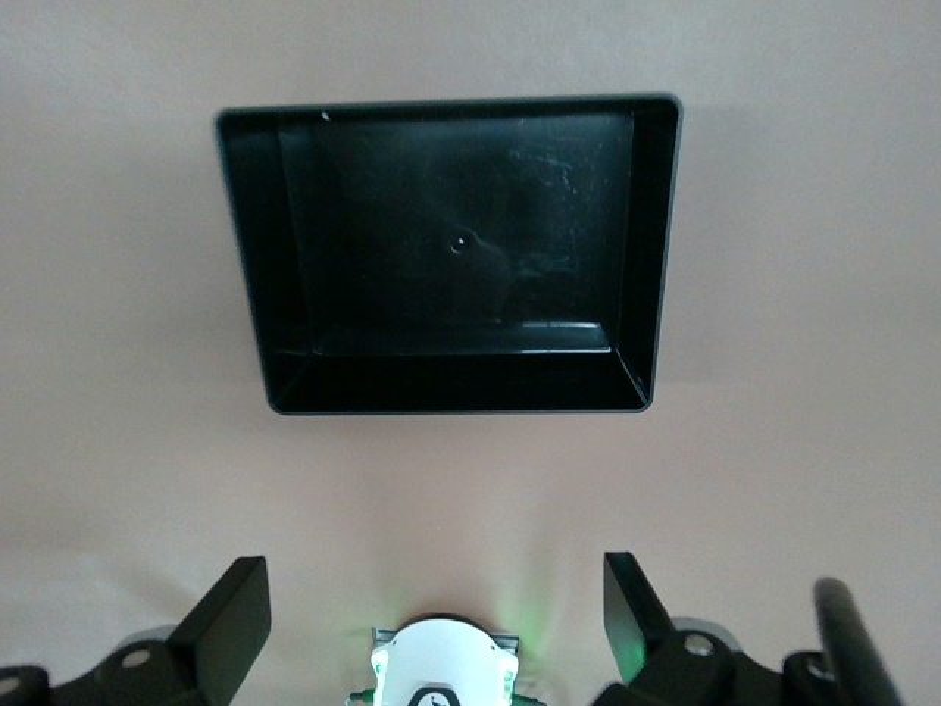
- the box at column 456, row 390 fingertip range (centimeters): 34.4
